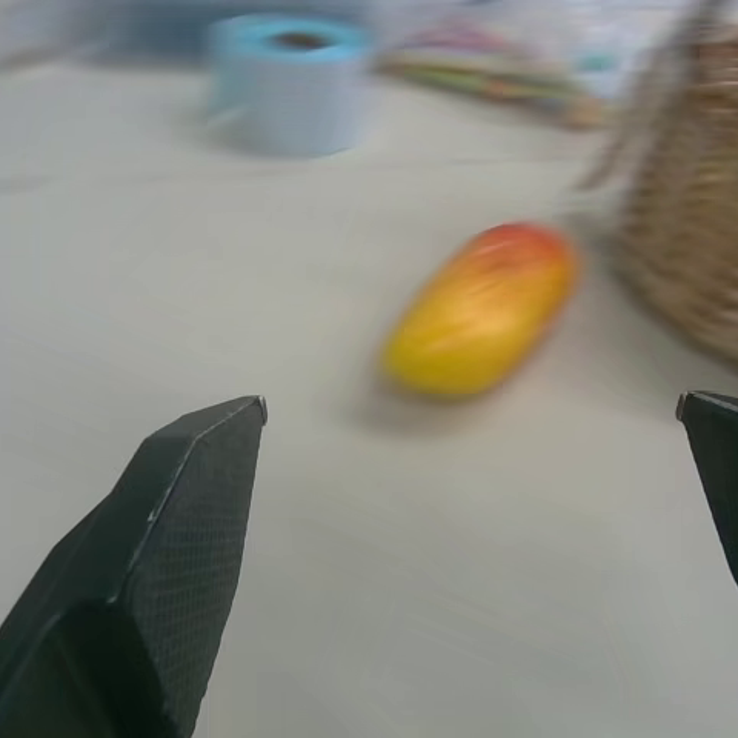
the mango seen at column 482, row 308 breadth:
5.2 cm
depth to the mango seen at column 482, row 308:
23.9 cm
